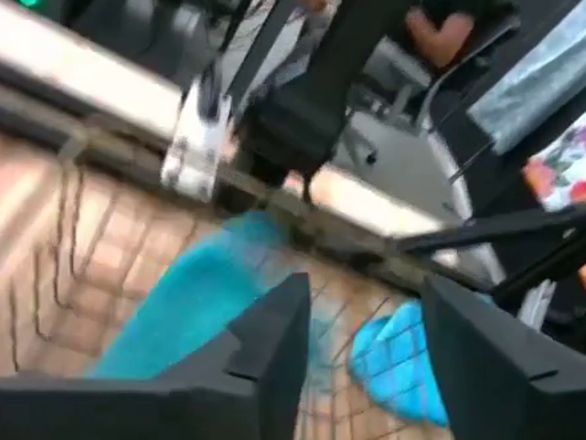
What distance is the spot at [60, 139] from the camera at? Close to 396 millimeters.
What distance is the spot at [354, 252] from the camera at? Close to 474 millimeters.
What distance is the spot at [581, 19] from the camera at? Close to 2734 millimeters.
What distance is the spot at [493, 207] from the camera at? Close to 2672 millimeters.
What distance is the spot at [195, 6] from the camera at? Close to 2407 millimeters.
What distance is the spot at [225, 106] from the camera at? Close to 530 millimeters.
